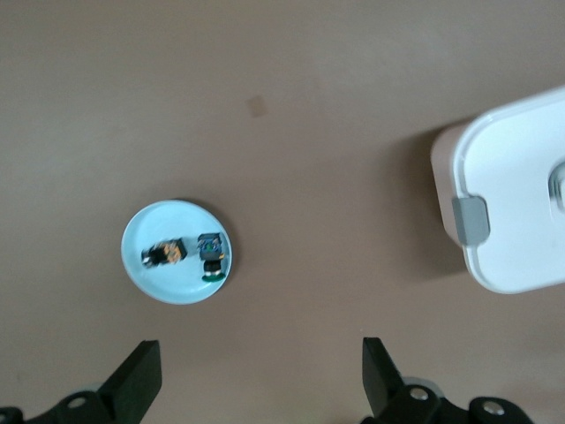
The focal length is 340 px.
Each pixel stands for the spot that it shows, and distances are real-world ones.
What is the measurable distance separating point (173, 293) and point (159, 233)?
0.11 metres

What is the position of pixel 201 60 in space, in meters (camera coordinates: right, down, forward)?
(-0.125, -0.233, 0.510)

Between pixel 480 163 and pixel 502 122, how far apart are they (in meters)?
0.05

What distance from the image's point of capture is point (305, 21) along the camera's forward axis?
0.49 m

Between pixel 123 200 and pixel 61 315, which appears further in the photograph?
pixel 61 315

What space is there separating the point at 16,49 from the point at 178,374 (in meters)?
0.61

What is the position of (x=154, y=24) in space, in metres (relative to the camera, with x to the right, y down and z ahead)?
(-0.191, -0.281, 0.498)

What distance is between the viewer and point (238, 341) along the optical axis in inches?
25.15

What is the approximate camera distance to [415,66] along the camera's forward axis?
51.0 cm

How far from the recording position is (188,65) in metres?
0.51

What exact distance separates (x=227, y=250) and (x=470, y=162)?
38.3cm

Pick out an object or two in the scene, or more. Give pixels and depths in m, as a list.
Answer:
- switch (168, 253): 0.561 m
- box (521, 203): 0.408 m
- plate (177, 284): 0.605 m

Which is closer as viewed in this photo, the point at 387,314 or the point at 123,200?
the point at 123,200

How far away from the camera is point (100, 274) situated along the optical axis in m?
0.60

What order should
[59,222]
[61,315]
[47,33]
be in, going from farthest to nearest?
1. [61,315]
2. [59,222]
3. [47,33]

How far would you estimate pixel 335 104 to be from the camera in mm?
525

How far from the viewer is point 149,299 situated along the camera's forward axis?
61.8 cm

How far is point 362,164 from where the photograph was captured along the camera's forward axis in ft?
1.80
